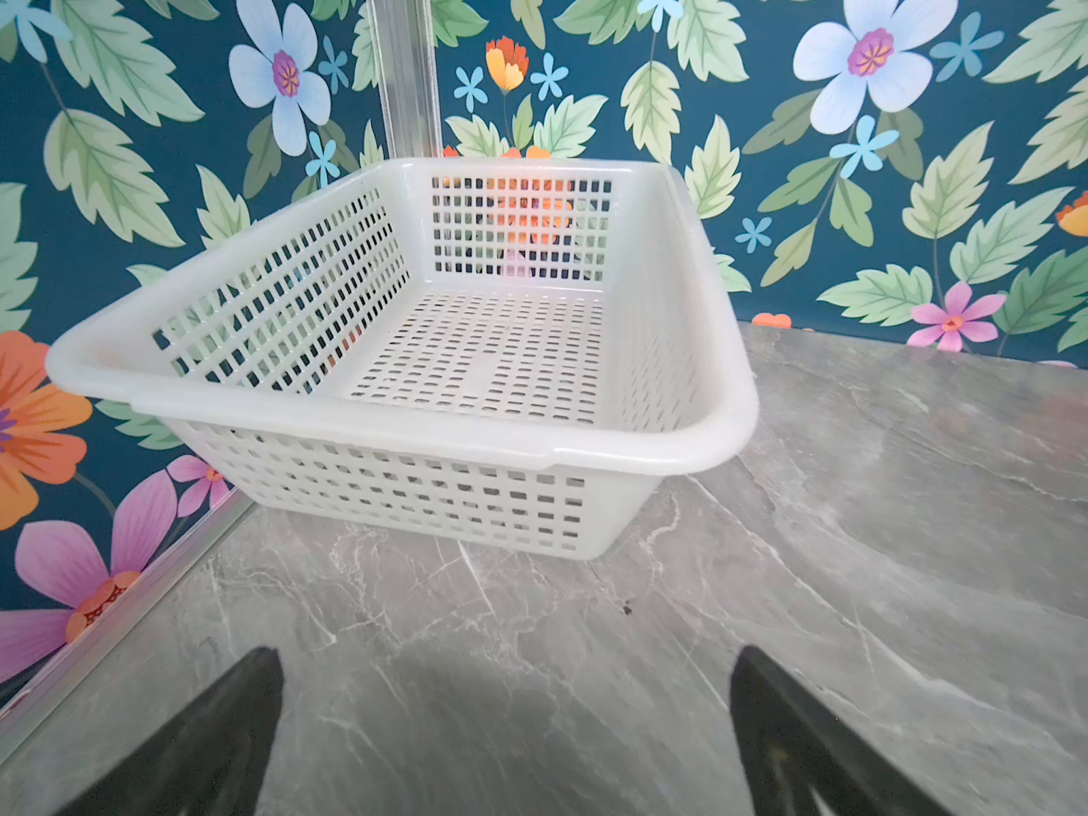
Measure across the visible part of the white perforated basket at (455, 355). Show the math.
Actual size ≈ 26.0 cm
Edge pixels: (58, 341), (747, 365)
Size in pixels = sqrt((747 - 58)^2 + (365 - 341)^2) = 689 px
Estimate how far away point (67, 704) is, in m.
0.183
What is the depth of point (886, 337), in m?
0.400
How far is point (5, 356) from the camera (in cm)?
20.8
